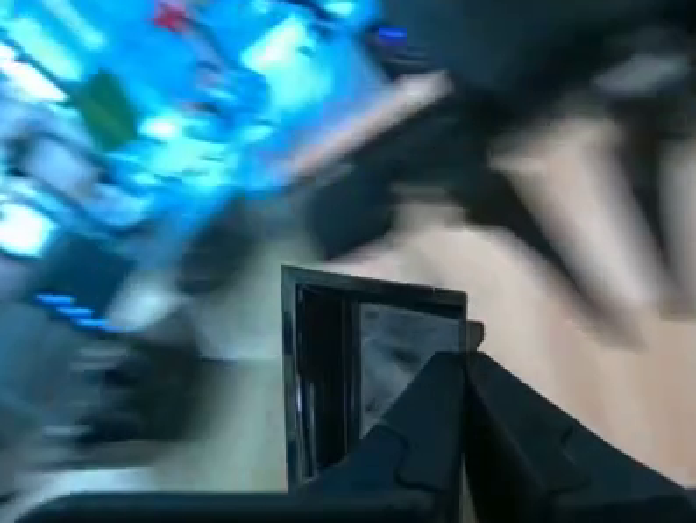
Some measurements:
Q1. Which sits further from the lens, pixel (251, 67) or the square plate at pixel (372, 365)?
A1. pixel (251, 67)

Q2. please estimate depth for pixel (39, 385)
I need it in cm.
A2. 334.0 centimeters

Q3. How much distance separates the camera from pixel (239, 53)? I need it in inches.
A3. 140.8 inches

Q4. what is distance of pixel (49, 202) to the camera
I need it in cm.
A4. 352.3 centimeters

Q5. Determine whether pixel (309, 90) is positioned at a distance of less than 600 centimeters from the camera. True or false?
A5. true

